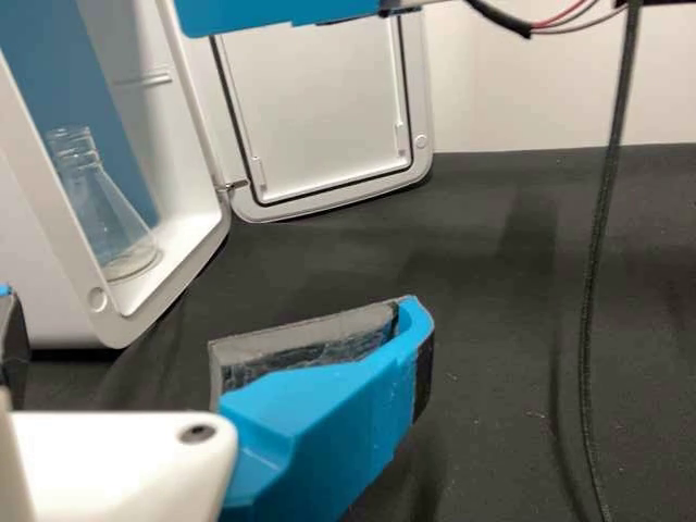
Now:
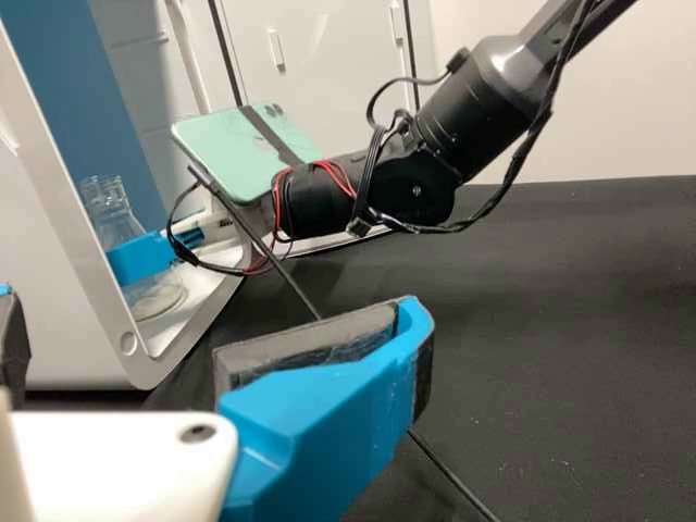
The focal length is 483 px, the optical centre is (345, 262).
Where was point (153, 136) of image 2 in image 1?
[126, 89]
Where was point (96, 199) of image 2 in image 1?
[63, 151]
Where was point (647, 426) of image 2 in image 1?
[626, 381]
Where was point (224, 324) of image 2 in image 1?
[203, 284]
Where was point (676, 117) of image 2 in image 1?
[664, 84]
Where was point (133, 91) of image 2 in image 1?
[103, 40]
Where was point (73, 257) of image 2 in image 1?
[36, 205]
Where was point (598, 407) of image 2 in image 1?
[577, 363]
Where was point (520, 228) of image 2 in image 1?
[504, 194]
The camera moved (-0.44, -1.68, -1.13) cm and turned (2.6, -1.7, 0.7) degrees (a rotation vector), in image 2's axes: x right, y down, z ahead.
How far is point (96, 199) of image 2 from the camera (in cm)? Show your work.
Match in image 1: (63, 151)
Lens distortion: small
Corrected for the turn = (63, 151) rotated by (-2.6, 1.7, -0.7) degrees = (83, 179)
Shift in y = 179 - 199 = -20 px
Pixels from centre = 179 - 262 = -83 px
Depth = (focal length * move down - pixels from centre * move ahead) / shift = (483 * (-1.68) - (-83) * (-1.13)) / (-20) = (-811.44 - 93.79) / (-20) = -905.23 / (-20) = 45.3 cm
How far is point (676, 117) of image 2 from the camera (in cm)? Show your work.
Match in image 1: (664, 84)
Lens distortion: small
Corrected for the turn = (664, 84) rotated by (-2.6, 1.7, -0.7) degrees = (678, 101)
Shift in y = 101 - 117 = -16 px
Pixels from centre = 101 - 262 = -161 px
Depth = (focal length * move down - pixels from centre * move ahead) / shift = (483 * (-1.68) - (-161) * (-1.13)) / (-16) = (-811.44 - 181.93) / (-16) = -993.37 / (-16) = 62.1 cm
